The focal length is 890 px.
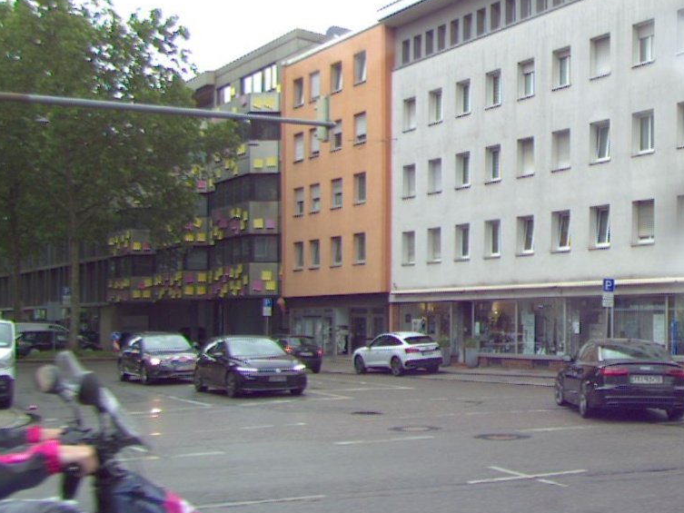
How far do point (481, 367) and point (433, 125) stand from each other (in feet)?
39.0

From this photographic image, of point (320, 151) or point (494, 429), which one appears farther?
point (320, 151)

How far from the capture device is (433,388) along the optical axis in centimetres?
2069

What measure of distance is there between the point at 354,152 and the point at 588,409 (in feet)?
101

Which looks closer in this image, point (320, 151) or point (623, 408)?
point (623, 408)

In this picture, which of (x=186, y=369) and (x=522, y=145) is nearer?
(x=186, y=369)

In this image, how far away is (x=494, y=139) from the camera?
36467mm

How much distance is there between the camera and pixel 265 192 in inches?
2089

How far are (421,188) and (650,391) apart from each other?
26473 mm

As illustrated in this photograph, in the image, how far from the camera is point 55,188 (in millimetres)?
55020

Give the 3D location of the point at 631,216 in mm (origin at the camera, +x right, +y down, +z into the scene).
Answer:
(9915, -1394, 29763)

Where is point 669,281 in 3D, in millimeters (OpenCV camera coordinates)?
(10593, 699, 27876)

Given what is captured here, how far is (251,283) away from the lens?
173ft

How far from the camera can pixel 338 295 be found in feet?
154

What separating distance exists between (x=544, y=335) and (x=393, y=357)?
6.03 m

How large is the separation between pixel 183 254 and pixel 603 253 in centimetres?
3664

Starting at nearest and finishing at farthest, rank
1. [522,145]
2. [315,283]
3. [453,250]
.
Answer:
[522,145] → [453,250] → [315,283]

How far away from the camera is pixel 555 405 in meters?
15.5

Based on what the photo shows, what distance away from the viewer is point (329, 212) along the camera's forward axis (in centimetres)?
4675

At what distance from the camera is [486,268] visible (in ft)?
118

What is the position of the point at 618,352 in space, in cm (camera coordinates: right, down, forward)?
(464, 154, 1460)

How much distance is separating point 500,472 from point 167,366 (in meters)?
19.9

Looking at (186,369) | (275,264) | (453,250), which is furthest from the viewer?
(275,264)
